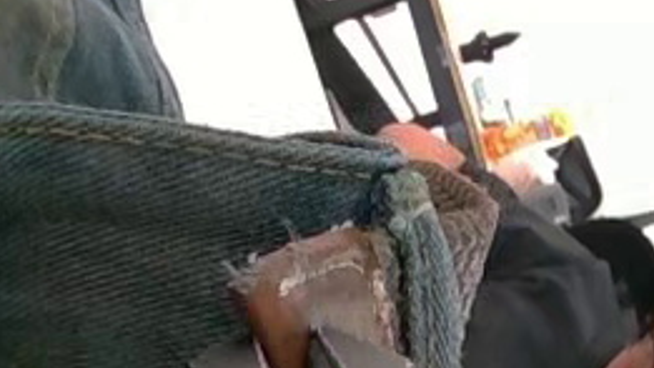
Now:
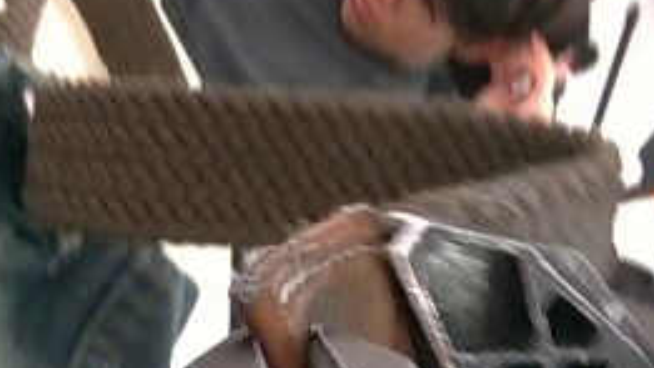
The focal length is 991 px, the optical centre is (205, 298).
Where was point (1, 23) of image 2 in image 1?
out of view
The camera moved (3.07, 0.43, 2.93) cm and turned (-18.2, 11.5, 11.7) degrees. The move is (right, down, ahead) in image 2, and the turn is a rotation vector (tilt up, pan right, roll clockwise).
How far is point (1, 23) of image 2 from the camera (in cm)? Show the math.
Match in image 1: out of view, so can't triangulate
Estimated depth ~ 25.0 cm
